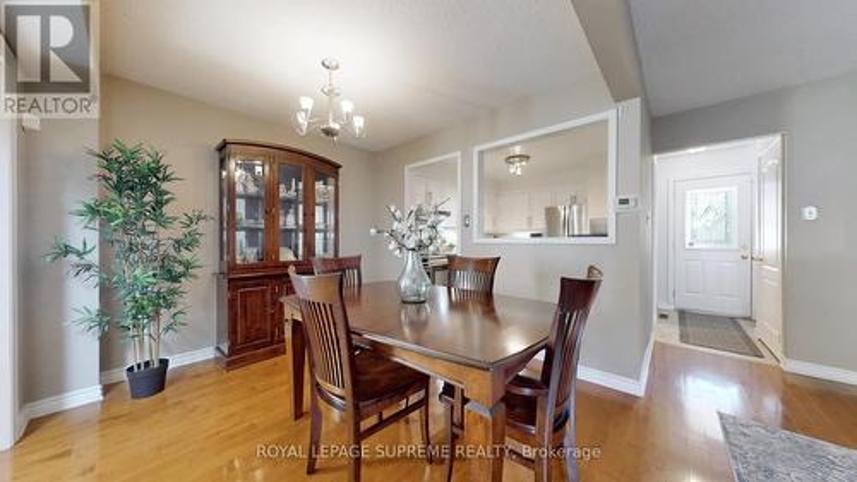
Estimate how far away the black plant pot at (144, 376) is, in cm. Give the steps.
Edges: (125, 371), (167, 371)
Physical size ≈ 31.2 cm
Size in pixels = 167 - 125 = 42 px
Focal length ≈ 300 px
Distance from the camera = focal length · physical size / size in pixels = 300 · 31.2 / 42 = 222.9 cm
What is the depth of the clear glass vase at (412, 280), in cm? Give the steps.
Edges: (414, 250), (414, 303)
Physical size ≈ 30.7 cm
Size in pixels = 303 - 250 = 53 px
Distance from the camera = focal length · physical size / size in pixels = 300 · 30.7 / 53 = 173.8 cm
